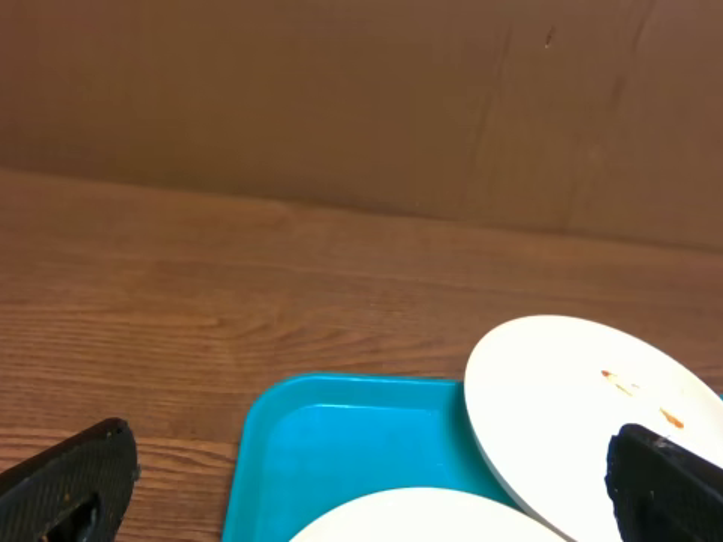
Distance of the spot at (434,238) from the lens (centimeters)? 58.1
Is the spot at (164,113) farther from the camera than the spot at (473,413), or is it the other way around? spot at (164,113)
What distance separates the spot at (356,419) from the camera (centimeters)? 31.9
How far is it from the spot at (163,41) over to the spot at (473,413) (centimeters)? 50.2
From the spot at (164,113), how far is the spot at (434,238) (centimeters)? 34.9
